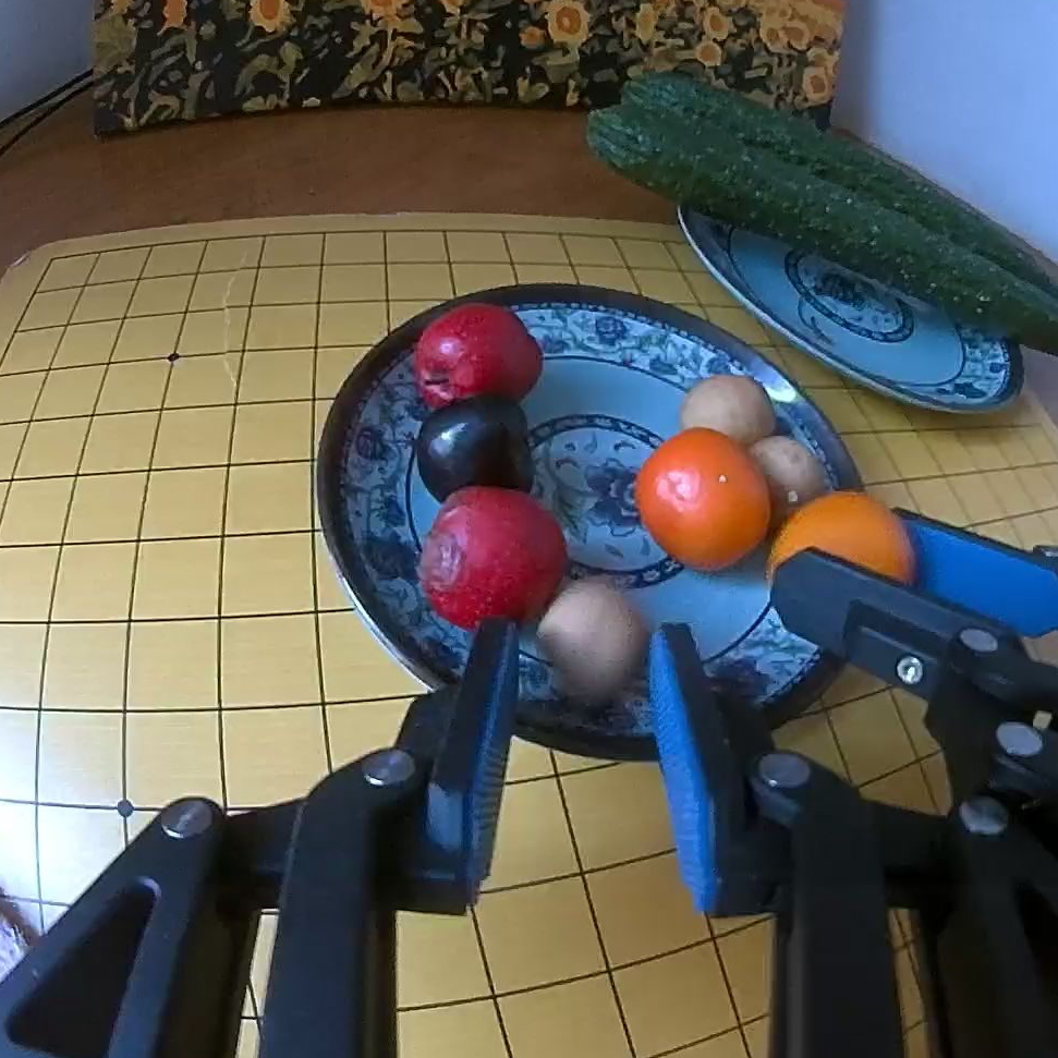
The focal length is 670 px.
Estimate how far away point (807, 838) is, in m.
0.064
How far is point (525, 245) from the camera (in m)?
0.252
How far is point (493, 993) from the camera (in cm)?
9.9
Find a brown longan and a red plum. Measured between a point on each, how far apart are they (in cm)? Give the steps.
Brown longan: at (591, 634), depth ≈ 12.8 cm
Red plum: at (493, 555), depth ≈ 12.6 cm
Difference in the image plane ≈ 2.5 cm
Depth difference = 12.8 − 12.6 = 0.2 cm
Distance = √(difference in the image plane² + depth difference²) = √(2.5² + 0.2²) = 2.5 cm
